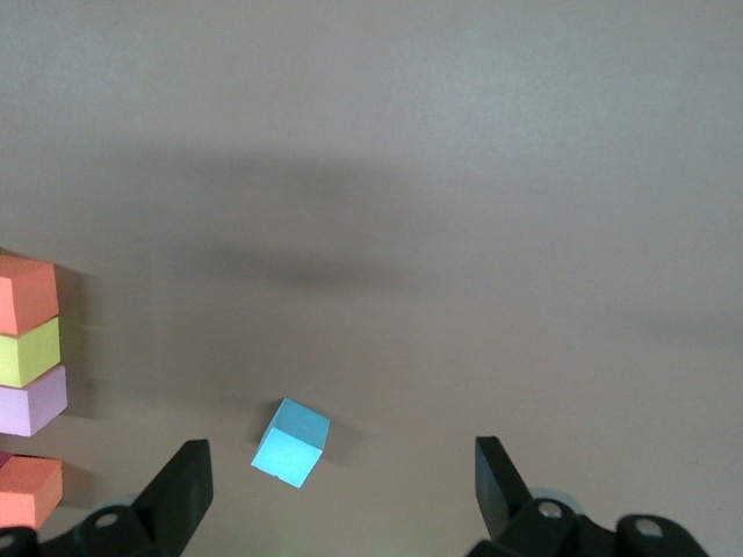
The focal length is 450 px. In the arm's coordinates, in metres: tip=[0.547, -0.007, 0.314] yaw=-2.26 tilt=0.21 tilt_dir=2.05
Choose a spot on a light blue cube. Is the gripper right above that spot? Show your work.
Light blue cube: pixel (293, 443)
Going straight down, the gripper lands at: (385, 246)
Gap right in the picture: about -0.096 m
Gap up in the picture: about -0.205 m
Picture right, in the arm's axes = (cos(yaw), sin(yaw)) = (cos(-2.26), sin(-2.26)) = (-0.636, -0.772)
Picture up, in the arm's axes = (-sin(yaw), cos(yaw)) = (0.772, -0.636)
Move = gap right * picture right + gap up * picture up = -0.096 * (-0.636, -0.772) + (-0.205) * (0.772, -0.636) = (-0.097, 0.204) m
Goal = tip + move = (0.547, -0.007) + (-0.097, 0.204) = (0.450, 0.197) m
Distance to move = sqrt((-0.097)^2 + 0.204^2) = 0.226 m
Lined up (within 0.02 m)? 0.226 >= 0.02, so no
